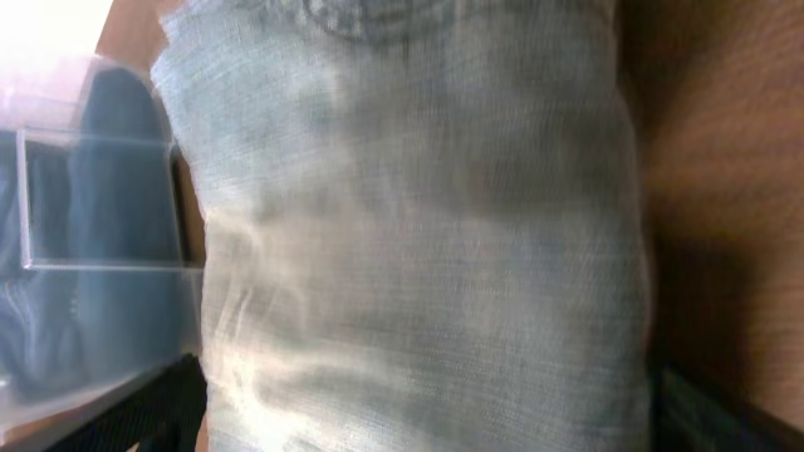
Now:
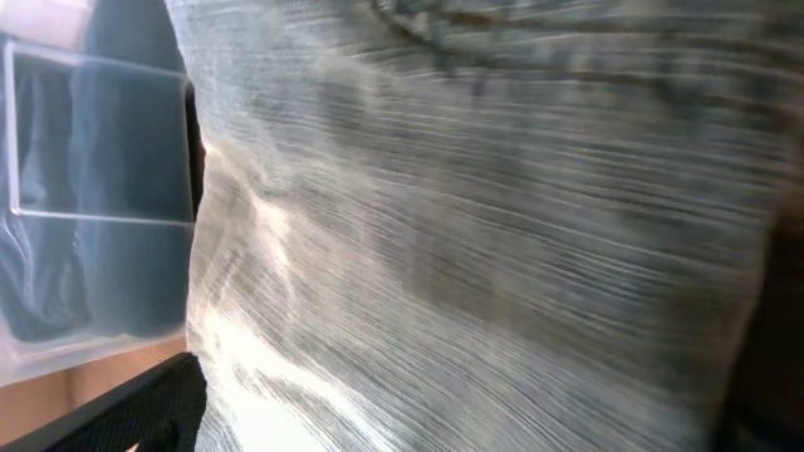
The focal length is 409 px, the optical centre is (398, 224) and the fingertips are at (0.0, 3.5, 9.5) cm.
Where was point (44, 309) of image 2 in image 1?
[45, 375]
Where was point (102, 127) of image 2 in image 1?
[99, 194]
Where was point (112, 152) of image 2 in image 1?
[108, 215]
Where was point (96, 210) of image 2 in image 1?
[97, 265]
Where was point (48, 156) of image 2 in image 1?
[48, 229]
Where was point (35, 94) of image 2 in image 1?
[36, 178]
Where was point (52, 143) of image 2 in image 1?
[52, 218]
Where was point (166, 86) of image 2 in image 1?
[153, 154]
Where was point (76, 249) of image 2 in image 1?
[74, 314]
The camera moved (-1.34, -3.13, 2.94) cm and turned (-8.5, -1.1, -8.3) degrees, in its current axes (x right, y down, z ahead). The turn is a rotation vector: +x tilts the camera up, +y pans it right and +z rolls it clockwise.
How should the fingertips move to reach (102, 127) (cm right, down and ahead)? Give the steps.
Match in image 1: (99, 194)
Lens distortion: small
Without the rotation = (99, 194) rotated by (8.5, 1.1, 8.3) degrees = (114, 89)
Parallax in y = 89 - 127 = -38 px
Pixels from centre = 89 - 224 = -135 px
Depth = (focal length × move down - pixels from centre × move ahead) / parallax = (409 × (-3.13) - (-135) × 2.94) / (-38) = (-1280.17 - (-396.9)) / (-38) = -883.27 / (-38) = 23.2 cm
Right of the camera ≈ -17.0 cm
Down from the camera ≈ -5.6 cm
From the fingertips = (right, down, depth) - fingertips = (-17.0, -5.6, 23.2) - (0.0, 3.5, 9.5) = (-17.0, -9.1, 13.7) cm
Is that point where the fingertips would close? no
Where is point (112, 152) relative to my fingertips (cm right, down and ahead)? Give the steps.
Match in image 1: (108, 215)
Lens distortion: small
Without the rotation = (108, 215) rotated by (8.5, 1.1, 8.3) degrees = (122, 112)
Parallax in y = 112 - 152 = -40 px
Pixels from centre = 112 - 224 = -112 px
Depth = (focal length × move down - pixels from centre × move ahead) / parallax = (409 × (-3.13) - (-112) × 2.94) / (-40) = (-1280.17 - (-329.28)) / (-40) = -950.89 / (-40) = 23.8 cm
Right of the camera ≈ -16.8 cm
Down from the camera ≈ -4.3 cm
From the fingertips = (right, down, depth) - fingertips = (-16.8, -4.3, 23.8) - (0.0, 3.5, 9.5) = (-16.8, -7.8, 14.3) cm
Is that point where the fingertips would close? no
